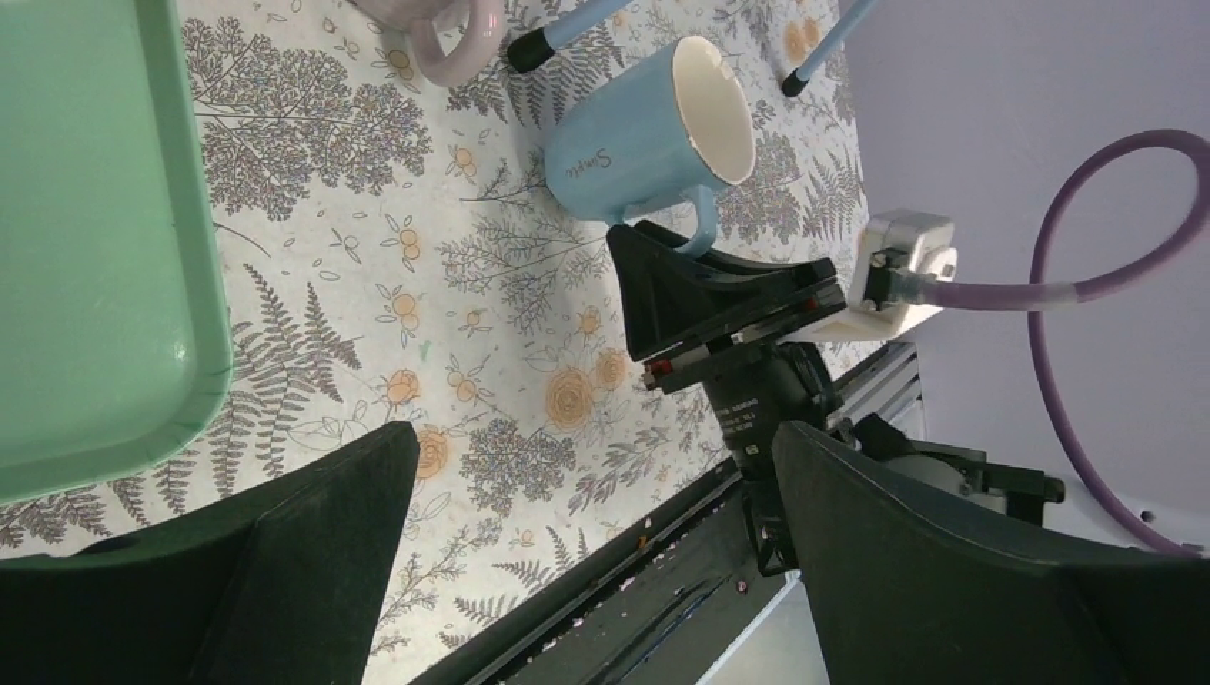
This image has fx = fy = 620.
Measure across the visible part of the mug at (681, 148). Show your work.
Physical size ≈ 11.9 cm
Endpoints: (579, 219), (746, 104)
Size in pixels = √((746 - 579)² + (219 - 104)²) = 203 px
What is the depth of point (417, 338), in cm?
33.5
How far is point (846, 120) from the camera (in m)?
0.68
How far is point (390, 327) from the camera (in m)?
0.33
